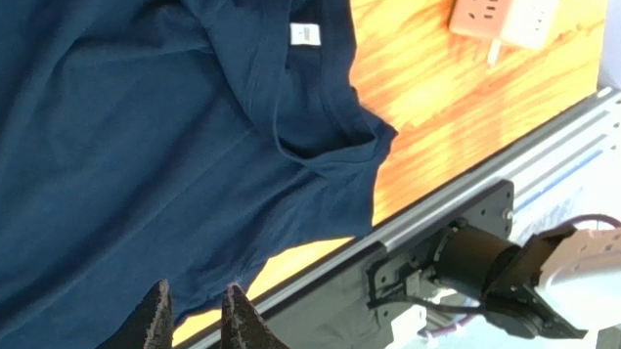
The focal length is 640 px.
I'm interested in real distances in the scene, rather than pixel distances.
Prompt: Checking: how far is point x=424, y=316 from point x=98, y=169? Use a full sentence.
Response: The distance from point x=424, y=316 to point x=98, y=169 is 16.2 in.

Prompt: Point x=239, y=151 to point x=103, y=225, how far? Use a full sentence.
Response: Going straight from point x=239, y=151 to point x=103, y=225 covers 4.3 in.

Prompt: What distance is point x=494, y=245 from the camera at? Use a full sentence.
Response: Measured from the camera, point x=494, y=245 is 23.6 in away.

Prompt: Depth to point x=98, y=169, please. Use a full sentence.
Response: Relative to the camera, point x=98, y=169 sits at a depth of 14.5 in.

